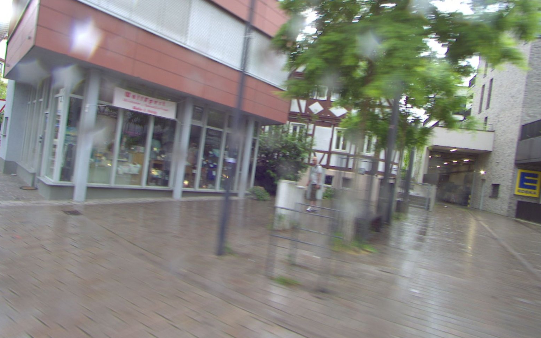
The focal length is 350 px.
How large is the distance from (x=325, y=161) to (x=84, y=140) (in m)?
14.5

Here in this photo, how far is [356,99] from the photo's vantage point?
24.7ft

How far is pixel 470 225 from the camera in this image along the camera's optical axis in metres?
14.8

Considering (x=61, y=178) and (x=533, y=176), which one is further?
(x=533, y=176)

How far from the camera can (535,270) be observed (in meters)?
7.56

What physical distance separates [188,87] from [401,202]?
843 centimetres

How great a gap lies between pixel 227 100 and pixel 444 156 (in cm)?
3005

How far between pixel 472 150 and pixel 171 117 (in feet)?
84.7

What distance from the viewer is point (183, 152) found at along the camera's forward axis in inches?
422

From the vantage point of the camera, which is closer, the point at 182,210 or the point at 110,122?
the point at 182,210

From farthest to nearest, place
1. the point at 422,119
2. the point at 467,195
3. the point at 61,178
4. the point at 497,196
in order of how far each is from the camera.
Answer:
the point at 467,195, the point at 497,196, the point at 422,119, the point at 61,178

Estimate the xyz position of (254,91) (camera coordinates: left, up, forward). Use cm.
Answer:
(58, 265, 1231)

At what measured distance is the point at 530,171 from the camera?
22.1m

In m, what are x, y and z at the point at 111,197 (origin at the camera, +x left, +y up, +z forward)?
(4.42, -0.75, 9.44)

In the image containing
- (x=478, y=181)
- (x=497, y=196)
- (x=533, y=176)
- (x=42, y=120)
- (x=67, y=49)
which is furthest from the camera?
(x=478, y=181)

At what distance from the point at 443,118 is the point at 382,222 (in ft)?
21.6

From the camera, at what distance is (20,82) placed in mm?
12470

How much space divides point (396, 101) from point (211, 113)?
8.98 m

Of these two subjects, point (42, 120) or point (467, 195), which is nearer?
point (42, 120)

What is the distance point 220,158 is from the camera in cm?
1259

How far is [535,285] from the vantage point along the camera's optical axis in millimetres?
6139

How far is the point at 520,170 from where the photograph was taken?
22.3m

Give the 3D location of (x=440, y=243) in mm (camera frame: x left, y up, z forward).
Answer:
(-4329, -1833, 9005)
